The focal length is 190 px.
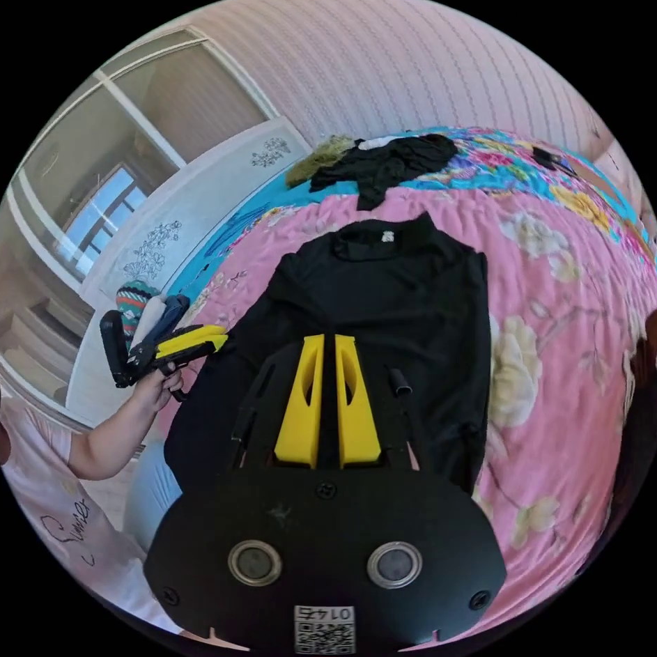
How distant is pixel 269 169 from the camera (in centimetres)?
104.8

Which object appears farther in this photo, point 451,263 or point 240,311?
point 240,311

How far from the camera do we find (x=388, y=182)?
0.406 m

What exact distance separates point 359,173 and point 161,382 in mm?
688

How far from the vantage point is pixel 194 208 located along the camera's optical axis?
80.6 cm

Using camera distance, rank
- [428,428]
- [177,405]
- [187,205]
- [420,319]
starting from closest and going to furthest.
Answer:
1. [428,428]
2. [420,319]
3. [177,405]
4. [187,205]

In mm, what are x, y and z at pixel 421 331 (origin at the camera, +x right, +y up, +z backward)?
(102, -3, -200)

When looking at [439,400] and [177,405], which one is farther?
[177,405]

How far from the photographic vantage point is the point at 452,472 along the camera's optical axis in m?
0.119

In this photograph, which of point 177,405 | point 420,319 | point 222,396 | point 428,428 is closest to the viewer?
point 428,428

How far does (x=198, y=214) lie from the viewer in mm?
833

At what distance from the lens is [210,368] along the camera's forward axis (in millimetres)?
306

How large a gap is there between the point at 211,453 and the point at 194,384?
0.143 metres

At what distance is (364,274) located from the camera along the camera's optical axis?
28.2 centimetres

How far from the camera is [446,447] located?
134 mm

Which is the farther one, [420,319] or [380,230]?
[380,230]

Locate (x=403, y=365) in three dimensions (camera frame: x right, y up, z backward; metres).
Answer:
(0.078, -0.038, -0.191)

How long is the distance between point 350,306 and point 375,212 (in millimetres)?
221

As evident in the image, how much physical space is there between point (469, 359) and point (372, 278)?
0.169 meters

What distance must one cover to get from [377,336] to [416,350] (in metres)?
0.049

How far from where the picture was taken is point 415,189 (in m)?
0.365

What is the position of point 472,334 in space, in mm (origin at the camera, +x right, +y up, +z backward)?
(144, -4, -165)

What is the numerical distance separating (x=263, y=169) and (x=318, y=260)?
1.240m
